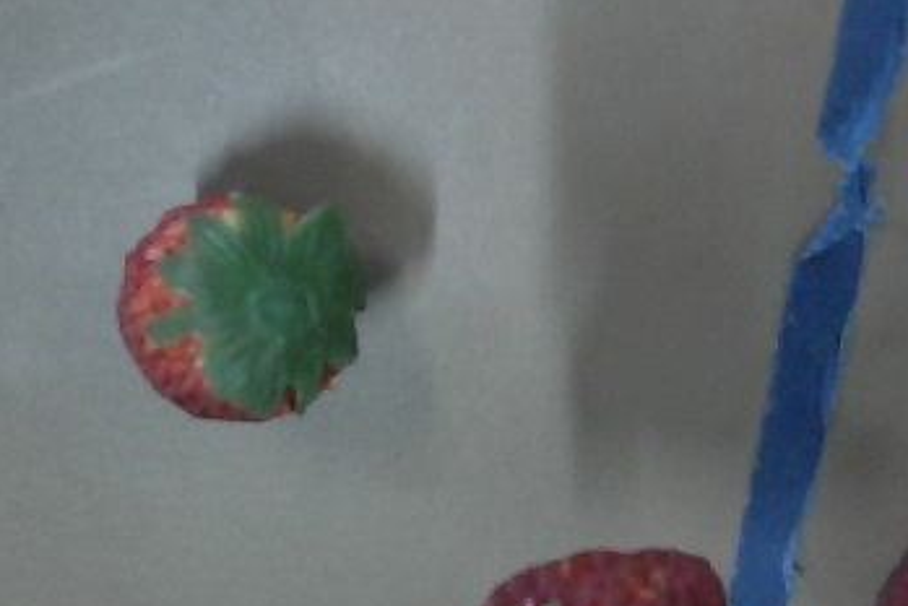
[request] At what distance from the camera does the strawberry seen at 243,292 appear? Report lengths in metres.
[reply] About 0.148 m
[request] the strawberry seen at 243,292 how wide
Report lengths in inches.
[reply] About 1.2 in
